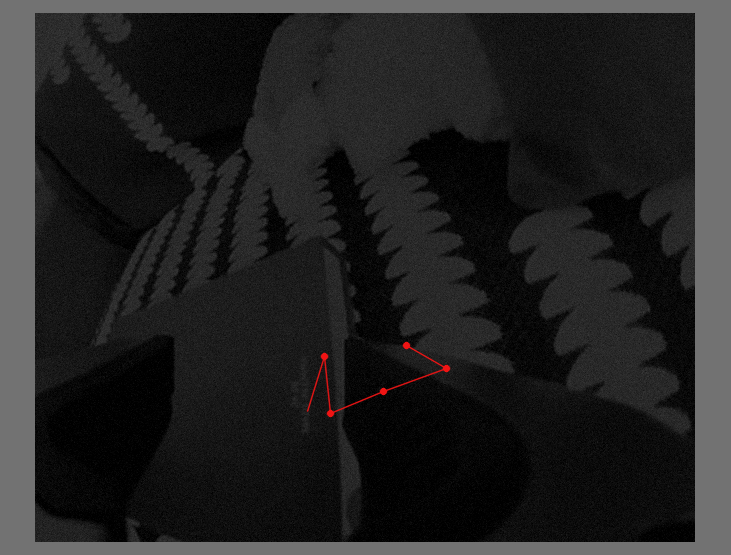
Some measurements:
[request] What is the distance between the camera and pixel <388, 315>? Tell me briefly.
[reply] I'd estimate 200 mm.
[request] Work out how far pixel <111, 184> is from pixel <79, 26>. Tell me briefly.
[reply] It comes to 256 mm.
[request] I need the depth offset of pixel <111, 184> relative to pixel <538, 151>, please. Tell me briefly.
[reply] 201 mm, approximately.
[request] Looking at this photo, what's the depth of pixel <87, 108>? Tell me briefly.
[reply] I'd estimate 272 mm.
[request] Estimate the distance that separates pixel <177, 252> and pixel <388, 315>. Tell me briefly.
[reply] Just about 280 mm.
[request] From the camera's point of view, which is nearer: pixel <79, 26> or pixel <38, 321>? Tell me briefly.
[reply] Going with pixel <79, 26>.
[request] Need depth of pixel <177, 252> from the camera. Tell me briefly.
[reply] Its depth is about 336 mm.
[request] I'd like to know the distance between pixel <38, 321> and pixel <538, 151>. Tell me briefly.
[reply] It comes to 578 mm.
